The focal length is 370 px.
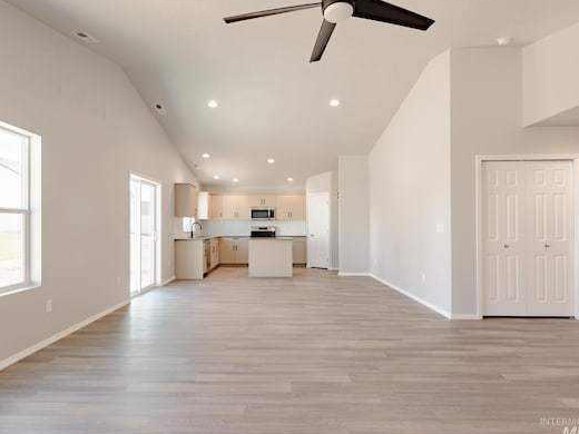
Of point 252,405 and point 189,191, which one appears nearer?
point 252,405

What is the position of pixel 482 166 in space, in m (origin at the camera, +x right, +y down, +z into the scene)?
(2.45, -0.65, 4.91)

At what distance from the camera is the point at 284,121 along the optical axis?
7180 millimetres

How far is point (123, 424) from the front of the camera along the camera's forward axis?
2134 mm

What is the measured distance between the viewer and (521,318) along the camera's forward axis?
489 cm

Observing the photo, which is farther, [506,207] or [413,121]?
[413,121]

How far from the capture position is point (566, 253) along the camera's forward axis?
4928mm

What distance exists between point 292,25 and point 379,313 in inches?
147

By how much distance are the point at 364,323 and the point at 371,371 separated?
152cm

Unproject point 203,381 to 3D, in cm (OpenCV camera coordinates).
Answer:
(-66, 125, 276)

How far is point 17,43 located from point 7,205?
4.84ft

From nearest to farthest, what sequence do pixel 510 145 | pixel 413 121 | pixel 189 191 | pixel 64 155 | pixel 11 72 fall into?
pixel 11 72
pixel 64 155
pixel 510 145
pixel 413 121
pixel 189 191

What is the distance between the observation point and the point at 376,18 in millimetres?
2608

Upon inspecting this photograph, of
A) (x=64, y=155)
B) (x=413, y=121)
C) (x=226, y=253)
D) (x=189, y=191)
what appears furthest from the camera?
(x=226, y=253)

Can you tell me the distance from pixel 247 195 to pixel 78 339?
800 cm

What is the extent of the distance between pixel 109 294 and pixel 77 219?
1.29 meters

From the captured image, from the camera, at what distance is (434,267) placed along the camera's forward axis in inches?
210

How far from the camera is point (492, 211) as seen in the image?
16.2 ft

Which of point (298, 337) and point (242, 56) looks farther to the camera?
point (242, 56)

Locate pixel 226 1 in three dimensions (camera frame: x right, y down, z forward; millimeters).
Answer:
(-607, -2058, 3529)

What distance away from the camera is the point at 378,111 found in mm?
6885

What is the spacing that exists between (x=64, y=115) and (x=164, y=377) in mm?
3023

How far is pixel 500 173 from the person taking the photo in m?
4.95
